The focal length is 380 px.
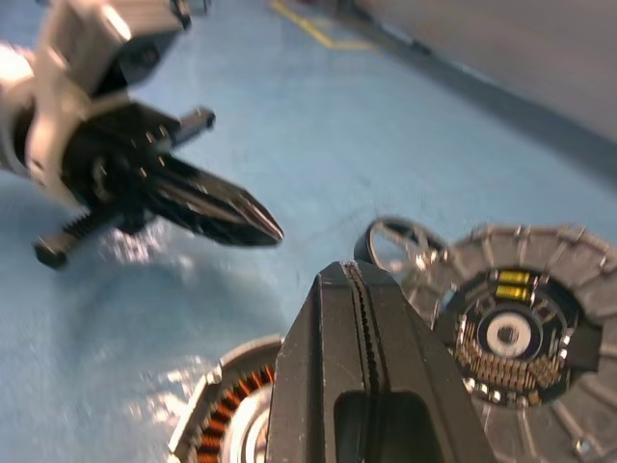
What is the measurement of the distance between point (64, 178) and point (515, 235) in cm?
20.6

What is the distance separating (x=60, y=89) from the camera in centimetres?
16.4

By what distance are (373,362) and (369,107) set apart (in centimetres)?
47.1

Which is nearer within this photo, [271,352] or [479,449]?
[479,449]

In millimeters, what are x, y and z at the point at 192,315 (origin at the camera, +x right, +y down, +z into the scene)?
(-63, 49, 218)

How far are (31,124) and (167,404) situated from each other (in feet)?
0.494

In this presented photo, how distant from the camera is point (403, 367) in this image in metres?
0.064

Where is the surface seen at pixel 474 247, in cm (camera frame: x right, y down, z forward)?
(7.6, 0.8, 16.9)

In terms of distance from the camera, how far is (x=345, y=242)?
0.282 metres

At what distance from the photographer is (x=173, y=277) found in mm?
237

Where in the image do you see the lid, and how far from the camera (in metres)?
(511, 338), 0.148 metres

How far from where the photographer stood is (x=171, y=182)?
0.608 feet

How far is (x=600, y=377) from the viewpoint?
0.398 feet

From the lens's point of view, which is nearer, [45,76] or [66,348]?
[45,76]

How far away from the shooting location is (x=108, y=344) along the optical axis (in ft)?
0.648

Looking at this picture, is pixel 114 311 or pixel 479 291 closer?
pixel 479 291

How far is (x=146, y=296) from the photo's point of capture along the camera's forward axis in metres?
0.224

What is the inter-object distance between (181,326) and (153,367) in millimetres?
27
